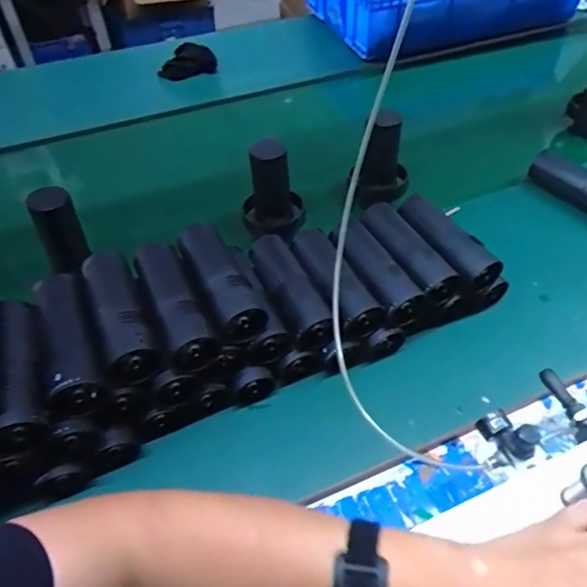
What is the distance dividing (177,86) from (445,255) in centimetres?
88.3

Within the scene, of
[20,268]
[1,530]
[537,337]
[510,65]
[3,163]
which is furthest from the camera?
[510,65]

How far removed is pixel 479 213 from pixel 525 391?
342mm

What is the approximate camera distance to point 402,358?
0.672 meters

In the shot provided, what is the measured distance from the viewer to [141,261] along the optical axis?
1.986 ft

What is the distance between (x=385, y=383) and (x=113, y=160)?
2.579 feet

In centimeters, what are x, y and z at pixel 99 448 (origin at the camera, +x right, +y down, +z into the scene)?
(-20.9, 16.7, 54.3)

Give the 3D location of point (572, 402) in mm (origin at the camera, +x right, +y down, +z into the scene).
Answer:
(295, 115, 533)

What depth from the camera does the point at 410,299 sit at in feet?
2.019

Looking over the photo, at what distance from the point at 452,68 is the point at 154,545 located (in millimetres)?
1392

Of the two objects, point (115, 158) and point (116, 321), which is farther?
point (115, 158)

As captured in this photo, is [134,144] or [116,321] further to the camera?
[134,144]

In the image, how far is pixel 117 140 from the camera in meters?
1.053

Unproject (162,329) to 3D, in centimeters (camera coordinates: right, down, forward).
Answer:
(-13.5, 3.7, 51.9)

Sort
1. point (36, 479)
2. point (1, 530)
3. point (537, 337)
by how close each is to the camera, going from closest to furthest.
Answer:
point (1, 530)
point (36, 479)
point (537, 337)

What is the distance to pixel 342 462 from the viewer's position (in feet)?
1.905

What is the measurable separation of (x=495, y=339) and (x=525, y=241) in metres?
0.226

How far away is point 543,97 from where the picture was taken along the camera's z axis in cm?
153.8

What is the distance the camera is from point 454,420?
0.620 metres

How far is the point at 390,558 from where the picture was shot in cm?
33.1

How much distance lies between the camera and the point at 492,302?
71.2 cm

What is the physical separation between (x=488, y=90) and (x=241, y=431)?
1316mm

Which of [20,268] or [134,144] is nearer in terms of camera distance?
[20,268]
